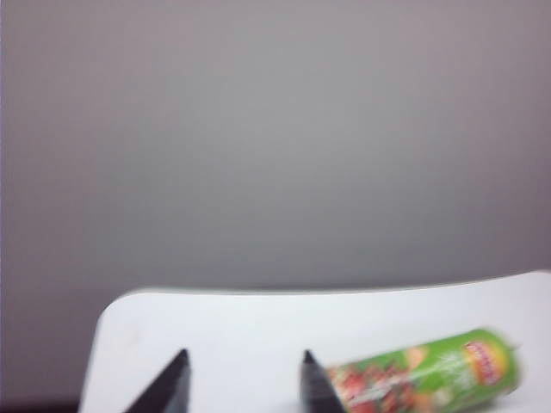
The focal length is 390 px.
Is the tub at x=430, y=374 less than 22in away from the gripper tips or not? Yes
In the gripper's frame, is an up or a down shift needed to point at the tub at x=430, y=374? Down
